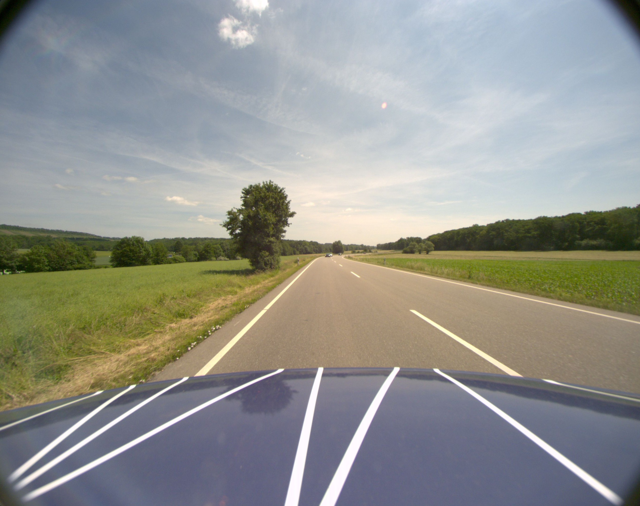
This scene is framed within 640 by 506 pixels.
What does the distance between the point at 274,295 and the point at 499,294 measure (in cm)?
840

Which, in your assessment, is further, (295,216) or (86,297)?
(295,216)

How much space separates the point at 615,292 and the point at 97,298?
29.3m

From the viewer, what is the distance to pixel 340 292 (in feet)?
30.2

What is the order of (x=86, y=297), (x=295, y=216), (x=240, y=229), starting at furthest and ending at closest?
1. (x=295, y=216)
2. (x=240, y=229)
3. (x=86, y=297)

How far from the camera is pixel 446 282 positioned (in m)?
11.6

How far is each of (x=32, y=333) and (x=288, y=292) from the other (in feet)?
22.7

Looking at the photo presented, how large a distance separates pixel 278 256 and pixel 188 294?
14246 millimetres

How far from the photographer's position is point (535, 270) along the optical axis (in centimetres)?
3166

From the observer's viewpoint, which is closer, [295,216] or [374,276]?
[374,276]

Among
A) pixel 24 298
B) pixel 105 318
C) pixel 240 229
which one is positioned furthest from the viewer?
pixel 240 229

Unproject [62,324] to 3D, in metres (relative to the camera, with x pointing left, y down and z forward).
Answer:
(7.17, 1.90, 6.22)

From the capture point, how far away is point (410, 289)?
972 centimetres

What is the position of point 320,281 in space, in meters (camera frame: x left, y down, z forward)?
(0.04, 1.49, 13.13)

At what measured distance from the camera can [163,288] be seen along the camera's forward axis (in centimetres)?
1249

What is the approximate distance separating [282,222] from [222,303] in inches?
769

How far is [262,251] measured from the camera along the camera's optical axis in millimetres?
23190

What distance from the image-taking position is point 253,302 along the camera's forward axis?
7.57 meters

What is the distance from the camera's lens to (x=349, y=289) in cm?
998

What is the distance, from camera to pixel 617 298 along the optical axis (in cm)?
1222

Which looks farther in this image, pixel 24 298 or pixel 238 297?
pixel 24 298

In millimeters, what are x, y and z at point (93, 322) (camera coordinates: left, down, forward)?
(6490, 1904, 6405)

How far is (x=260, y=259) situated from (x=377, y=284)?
1348cm
